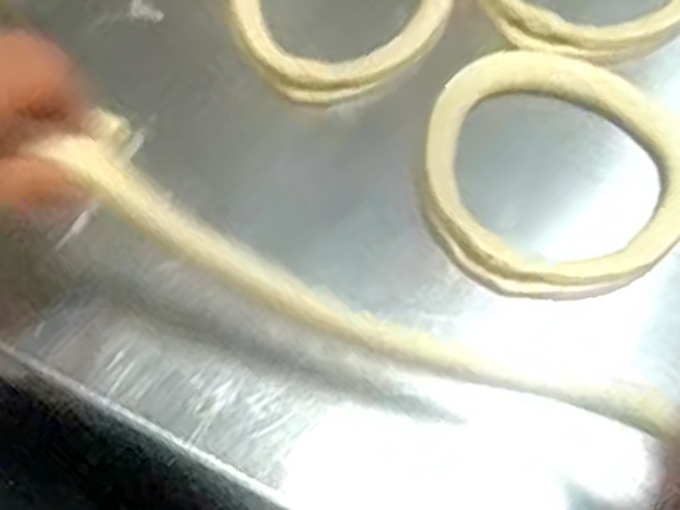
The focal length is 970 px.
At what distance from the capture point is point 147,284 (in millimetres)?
518

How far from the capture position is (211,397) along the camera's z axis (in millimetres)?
490

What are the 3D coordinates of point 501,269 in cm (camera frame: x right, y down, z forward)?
(8.5, 1.0, 53.2)

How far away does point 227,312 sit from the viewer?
0.510 m

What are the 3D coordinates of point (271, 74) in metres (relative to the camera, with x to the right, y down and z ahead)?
(-0.042, -0.104, 0.581)

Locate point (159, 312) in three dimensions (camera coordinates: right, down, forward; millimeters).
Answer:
(-97, 31, 509)

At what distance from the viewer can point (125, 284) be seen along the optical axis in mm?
514

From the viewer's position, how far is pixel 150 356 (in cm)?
49.7

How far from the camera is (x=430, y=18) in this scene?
24.58 inches

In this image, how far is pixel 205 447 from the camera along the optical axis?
478 millimetres

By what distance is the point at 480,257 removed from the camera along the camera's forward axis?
529 mm

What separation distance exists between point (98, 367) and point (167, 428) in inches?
1.92

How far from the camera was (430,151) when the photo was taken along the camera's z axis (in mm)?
563
